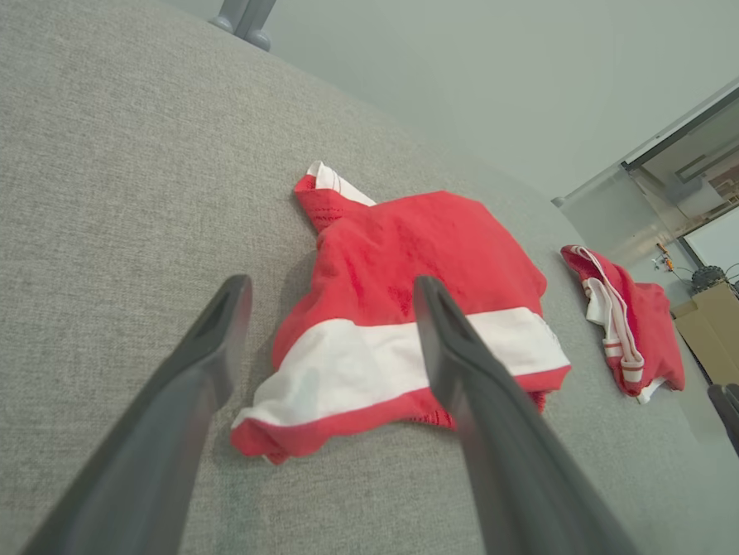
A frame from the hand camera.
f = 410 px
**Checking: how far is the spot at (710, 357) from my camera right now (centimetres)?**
238.1

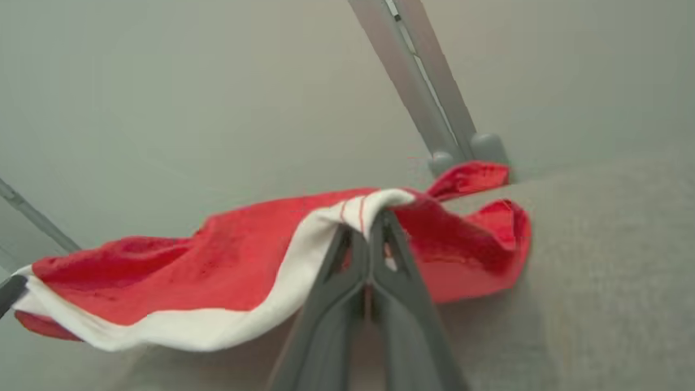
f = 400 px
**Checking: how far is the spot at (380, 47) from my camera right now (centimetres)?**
49.4

